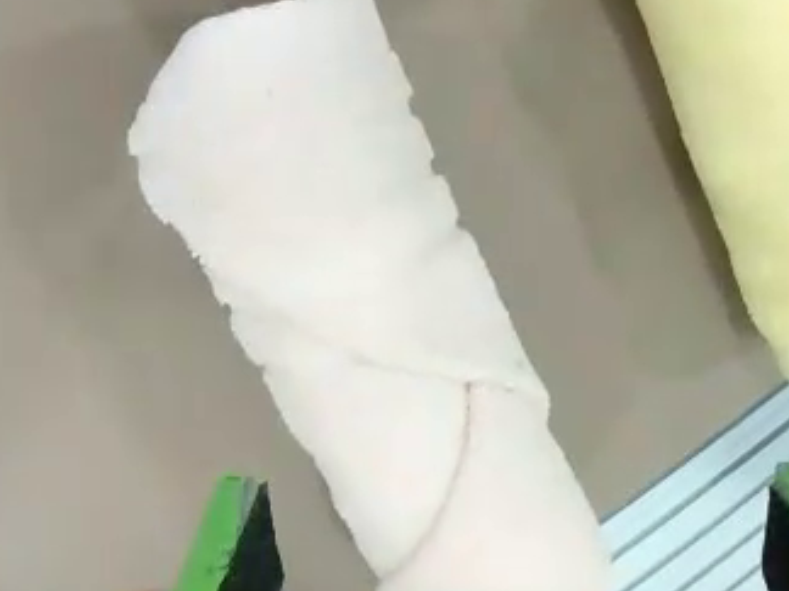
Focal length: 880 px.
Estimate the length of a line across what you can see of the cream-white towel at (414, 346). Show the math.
Actual span ≈ 7.1 cm
Edges: (277, 408), (504, 307)
Span in pixels = sqrt((504 - 277)^2 + (408 - 307)^2) = 248 px
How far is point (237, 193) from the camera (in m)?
0.212
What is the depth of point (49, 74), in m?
0.243
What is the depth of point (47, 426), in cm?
25.7
